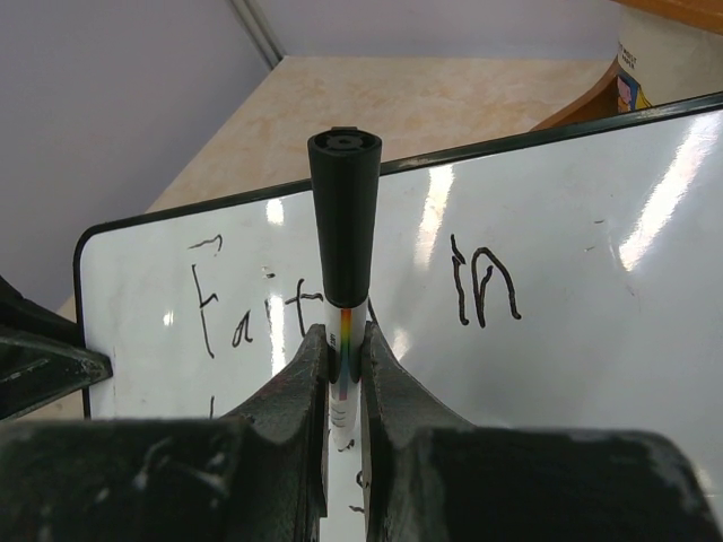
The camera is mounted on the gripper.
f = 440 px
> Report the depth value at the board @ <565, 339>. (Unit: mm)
168
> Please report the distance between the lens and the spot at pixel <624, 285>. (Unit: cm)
16.0
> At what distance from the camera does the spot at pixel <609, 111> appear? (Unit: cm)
37.1
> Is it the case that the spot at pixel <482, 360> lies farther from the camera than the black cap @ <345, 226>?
yes
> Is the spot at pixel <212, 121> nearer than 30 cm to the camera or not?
no
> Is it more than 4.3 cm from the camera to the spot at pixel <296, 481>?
yes
